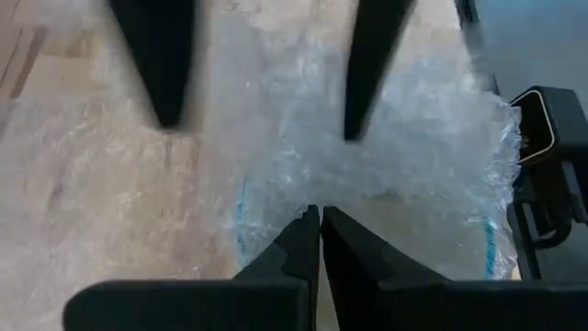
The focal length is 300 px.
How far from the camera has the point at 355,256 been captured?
2.70 inches

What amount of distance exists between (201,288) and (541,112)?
0.239 metres

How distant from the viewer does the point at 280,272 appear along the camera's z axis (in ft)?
0.198

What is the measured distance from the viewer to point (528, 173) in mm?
199

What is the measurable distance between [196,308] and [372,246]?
4.9cm

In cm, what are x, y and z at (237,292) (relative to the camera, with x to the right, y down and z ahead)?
(-0.7, 1.4, 3.4)

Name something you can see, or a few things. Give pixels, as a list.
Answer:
- wrap (403, 138)

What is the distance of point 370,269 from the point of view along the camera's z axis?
62mm

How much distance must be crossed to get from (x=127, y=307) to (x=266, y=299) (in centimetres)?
1.6

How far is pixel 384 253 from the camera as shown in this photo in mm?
69

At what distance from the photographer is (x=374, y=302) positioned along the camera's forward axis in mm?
57

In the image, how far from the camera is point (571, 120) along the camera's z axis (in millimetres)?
187

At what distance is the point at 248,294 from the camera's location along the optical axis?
0.034 meters

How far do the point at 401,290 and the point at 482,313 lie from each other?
1.4 centimetres

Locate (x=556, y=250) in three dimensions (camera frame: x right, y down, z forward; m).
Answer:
(0.161, 0.051, 0.183)
